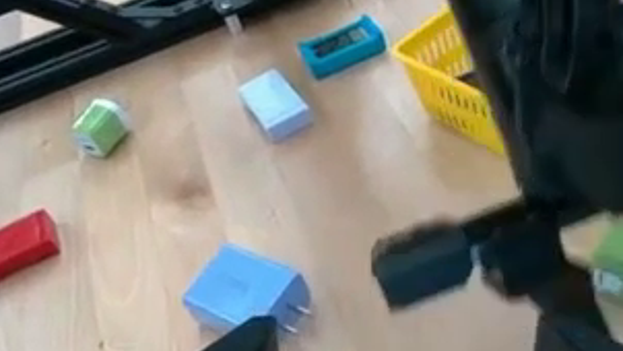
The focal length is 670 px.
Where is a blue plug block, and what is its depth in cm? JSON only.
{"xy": [246, 288], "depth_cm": 37.3}
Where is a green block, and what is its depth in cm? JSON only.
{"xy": [100, 129], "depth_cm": 50.8}
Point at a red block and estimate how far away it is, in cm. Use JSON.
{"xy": [21, 244], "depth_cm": 45.4}
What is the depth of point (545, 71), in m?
0.213
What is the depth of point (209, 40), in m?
0.600
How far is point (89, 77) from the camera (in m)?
0.600
